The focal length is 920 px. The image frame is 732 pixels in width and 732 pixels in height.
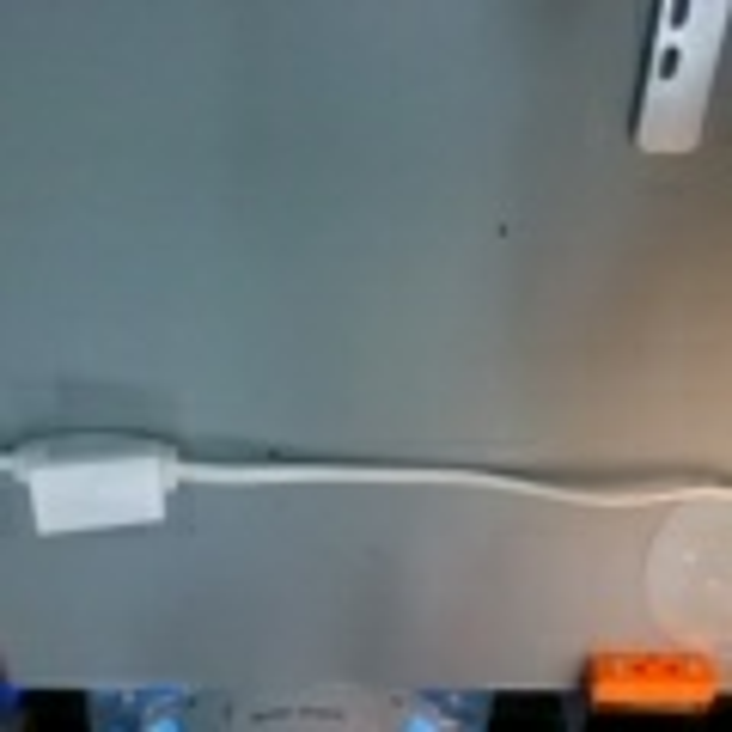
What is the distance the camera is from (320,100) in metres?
0.292

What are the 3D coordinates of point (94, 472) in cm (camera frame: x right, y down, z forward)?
(-10.9, 2.8, 33.6)

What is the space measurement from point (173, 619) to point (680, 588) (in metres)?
0.221

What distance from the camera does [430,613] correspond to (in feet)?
1.344

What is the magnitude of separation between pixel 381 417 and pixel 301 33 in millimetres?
141

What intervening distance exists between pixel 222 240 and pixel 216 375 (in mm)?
53

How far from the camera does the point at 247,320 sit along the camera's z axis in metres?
0.330

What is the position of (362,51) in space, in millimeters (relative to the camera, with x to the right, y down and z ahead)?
(-10, -105, 285)

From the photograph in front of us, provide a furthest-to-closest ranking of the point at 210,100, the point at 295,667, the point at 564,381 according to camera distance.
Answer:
the point at 295,667
the point at 564,381
the point at 210,100

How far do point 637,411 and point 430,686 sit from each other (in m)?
0.166

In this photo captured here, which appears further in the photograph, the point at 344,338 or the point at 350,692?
the point at 350,692

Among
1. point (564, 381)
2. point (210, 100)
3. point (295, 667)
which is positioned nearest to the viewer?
point (210, 100)

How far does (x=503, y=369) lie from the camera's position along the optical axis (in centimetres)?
34.7

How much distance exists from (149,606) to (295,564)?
6.6cm

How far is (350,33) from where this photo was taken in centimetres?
28.2

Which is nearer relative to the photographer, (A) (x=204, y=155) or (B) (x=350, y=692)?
(A) (x=204, y=155)

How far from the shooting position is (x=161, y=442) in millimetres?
354

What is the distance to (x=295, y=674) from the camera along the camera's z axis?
0.423 meters

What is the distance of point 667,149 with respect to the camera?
0.302m

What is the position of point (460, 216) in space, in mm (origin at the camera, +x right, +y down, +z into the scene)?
(22, -61, 315)

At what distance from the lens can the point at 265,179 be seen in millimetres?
304

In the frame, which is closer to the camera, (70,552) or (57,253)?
(57,253)

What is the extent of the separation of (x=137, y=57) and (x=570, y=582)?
27.0 cm
